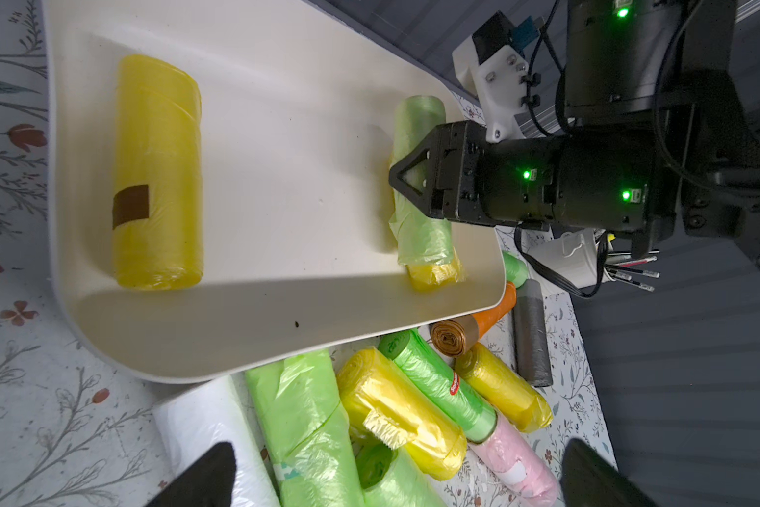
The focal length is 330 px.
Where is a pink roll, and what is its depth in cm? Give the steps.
Position in the image: (505, 453)
Endpoints: (501, 480), (533, 451)
Apparent size = √((533 − 501)² + (480 − 451)²) = 43 px
Real size ≈ 4.6 cm
Depth = focal length × real size / apparent size = 330 × 4.6 / 43 = 35.3 cm
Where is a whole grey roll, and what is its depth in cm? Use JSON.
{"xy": [531, 349], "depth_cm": 46.5}
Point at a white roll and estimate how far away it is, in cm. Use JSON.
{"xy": [201, 418], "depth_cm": 17.5}
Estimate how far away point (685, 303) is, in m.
0.596
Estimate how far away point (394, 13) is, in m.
0.471
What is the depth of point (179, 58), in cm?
25.7
